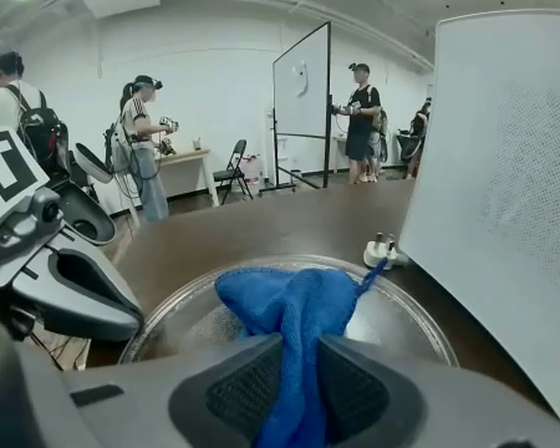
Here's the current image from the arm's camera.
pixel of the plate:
(x=408, y=317)
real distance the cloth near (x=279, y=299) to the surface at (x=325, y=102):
1560 millimetres
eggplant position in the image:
eggplant not found
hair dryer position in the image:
not in this picture
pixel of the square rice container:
no square rice container in this image
